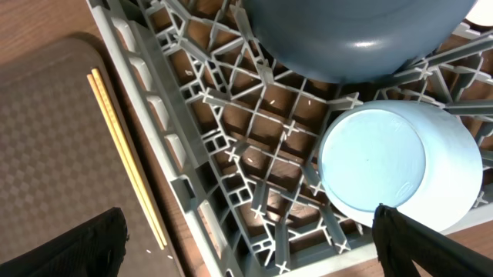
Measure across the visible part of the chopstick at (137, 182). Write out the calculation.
Physical span ≈ 24.1 cm
Endpoints: (91, 71), (164, 246)
Span in pixels = √((164 − 91)² + (246 − 71)²) = 190 px
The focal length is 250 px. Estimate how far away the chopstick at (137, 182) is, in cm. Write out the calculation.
Depth = focal length × physical span ÷ span in pixels = 250 × 24.1 ÷ 190 = 31.7 cm
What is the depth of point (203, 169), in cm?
27.7
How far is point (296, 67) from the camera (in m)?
0.227
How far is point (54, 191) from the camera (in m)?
0.338
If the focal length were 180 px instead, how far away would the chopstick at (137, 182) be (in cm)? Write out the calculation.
Depth = focal length × physical span ÷ span in pixels = 180 × 24.1 ÷ 190 = 22.8 cm
